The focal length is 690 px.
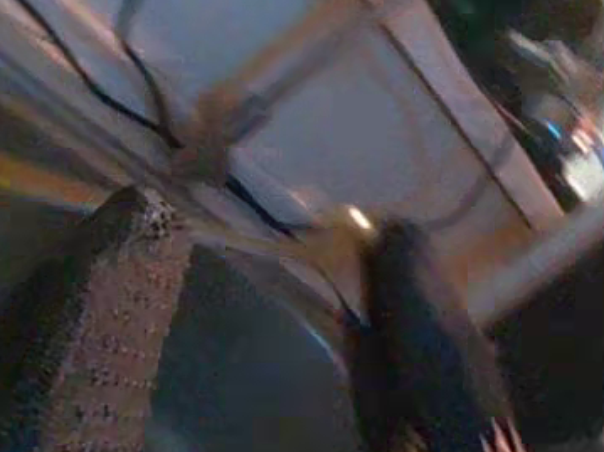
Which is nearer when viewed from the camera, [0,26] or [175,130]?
[0,26]

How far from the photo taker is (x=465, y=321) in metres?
0.174

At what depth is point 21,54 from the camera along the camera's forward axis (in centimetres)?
41.8

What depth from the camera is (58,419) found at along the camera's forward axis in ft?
0.220

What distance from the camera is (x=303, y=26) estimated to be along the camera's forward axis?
0.509m

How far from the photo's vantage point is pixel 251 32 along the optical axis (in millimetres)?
512

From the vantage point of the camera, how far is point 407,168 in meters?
0.639

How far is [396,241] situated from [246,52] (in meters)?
0.377

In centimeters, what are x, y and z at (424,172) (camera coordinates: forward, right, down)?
(64.5, 11.7, -5.1)

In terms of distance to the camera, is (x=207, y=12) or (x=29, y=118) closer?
(x=29, y=118)

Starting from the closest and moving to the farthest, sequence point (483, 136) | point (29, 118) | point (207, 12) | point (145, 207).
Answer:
point (145, 207), point (29, 118), point (207, 12), point (483, 136)

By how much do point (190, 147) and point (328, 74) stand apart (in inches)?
5.29

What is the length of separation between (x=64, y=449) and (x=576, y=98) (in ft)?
0.997

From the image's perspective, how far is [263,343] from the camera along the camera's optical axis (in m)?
0.567

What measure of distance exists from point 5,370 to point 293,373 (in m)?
0.516

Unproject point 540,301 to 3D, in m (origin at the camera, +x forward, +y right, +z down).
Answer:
(0.602, 0.212, 0.067)

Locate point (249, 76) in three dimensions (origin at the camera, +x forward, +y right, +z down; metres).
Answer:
(0.516, -0.040, -0.114)

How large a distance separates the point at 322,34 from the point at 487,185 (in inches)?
10.32

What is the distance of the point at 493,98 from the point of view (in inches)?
23.51

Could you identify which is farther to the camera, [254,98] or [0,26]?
[254,98]

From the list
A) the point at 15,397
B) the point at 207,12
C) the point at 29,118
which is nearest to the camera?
the point at 15,397

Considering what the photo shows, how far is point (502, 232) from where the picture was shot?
0.718 m
